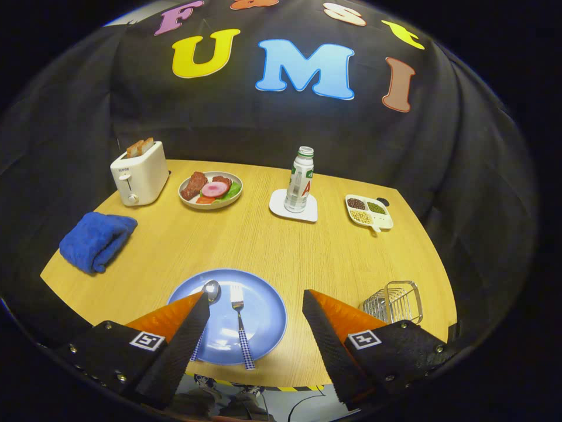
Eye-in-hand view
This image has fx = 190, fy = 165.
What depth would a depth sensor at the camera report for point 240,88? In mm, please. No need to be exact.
562 millimetres
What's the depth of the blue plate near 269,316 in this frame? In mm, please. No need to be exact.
271 millimetres
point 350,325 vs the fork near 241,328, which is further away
the fork near 241,328
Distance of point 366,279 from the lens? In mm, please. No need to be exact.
363 millimetres
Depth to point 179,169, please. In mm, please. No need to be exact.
742 millimetres
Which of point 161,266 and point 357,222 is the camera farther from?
point 357,222
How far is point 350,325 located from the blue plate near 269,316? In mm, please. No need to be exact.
231 millimetres
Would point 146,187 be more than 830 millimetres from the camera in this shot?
no
